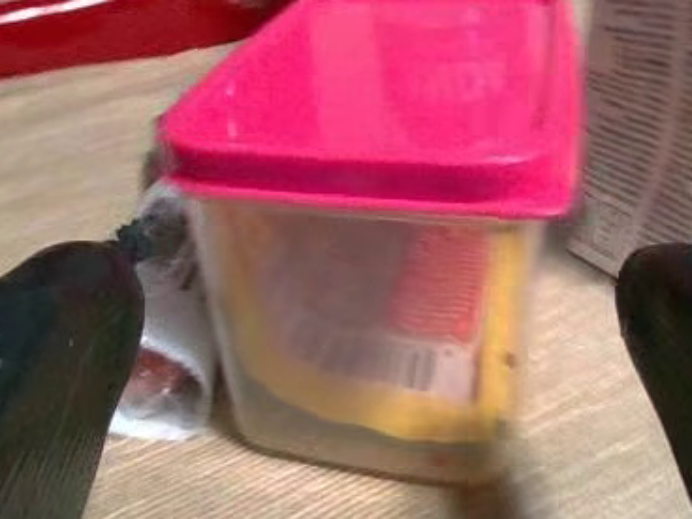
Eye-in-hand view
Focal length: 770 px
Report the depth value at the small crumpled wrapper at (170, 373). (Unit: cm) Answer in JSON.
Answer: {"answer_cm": 14.8}
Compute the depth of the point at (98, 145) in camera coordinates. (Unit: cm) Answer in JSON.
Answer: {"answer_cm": 26.9}
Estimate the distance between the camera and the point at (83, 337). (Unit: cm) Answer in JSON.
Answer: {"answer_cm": 7.9}
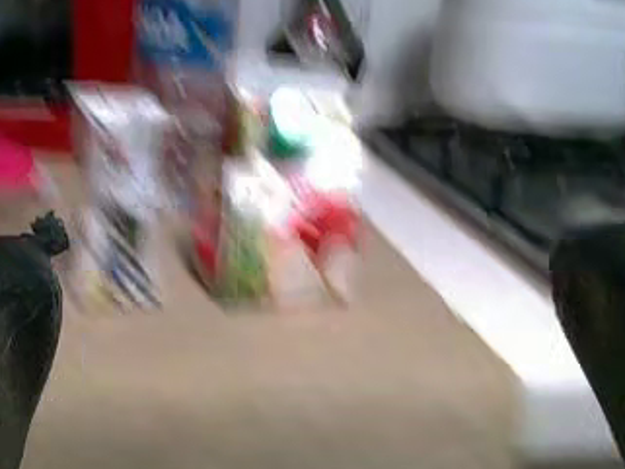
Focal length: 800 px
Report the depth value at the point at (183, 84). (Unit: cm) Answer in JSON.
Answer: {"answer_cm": 48.9}
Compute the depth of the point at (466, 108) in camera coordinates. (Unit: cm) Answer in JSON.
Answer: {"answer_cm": 69.7}
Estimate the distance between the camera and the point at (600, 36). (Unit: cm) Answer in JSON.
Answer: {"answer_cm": 64.7}
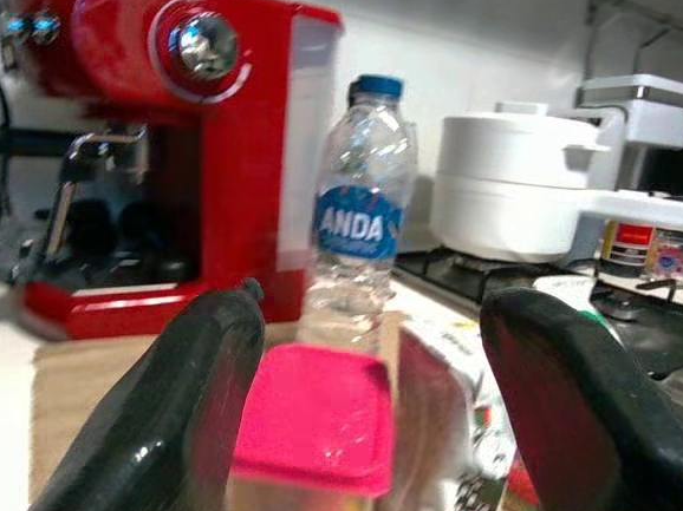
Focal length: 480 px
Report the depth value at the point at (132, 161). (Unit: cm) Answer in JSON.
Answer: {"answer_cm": 42.1}
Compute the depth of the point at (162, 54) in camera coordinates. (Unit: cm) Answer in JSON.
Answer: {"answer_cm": 33.6}
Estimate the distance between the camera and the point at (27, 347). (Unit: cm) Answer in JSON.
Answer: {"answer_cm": 35.5}
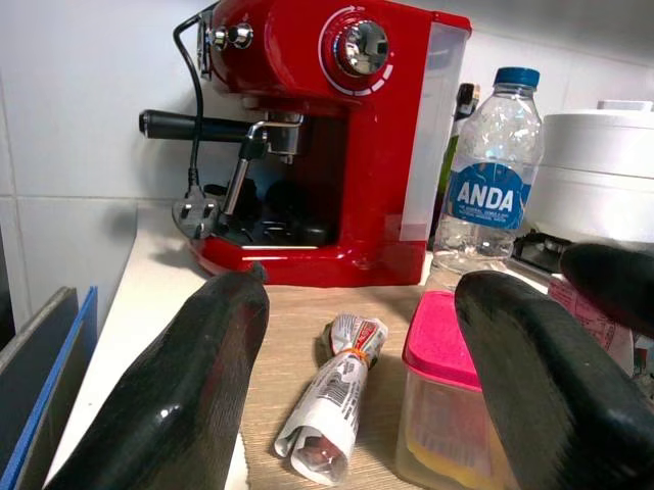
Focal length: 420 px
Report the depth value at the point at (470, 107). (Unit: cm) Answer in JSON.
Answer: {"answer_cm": 58.2}
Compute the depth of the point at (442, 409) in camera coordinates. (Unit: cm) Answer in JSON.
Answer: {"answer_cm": 17.8}
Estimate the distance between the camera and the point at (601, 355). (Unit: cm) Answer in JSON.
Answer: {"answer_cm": 6.2}
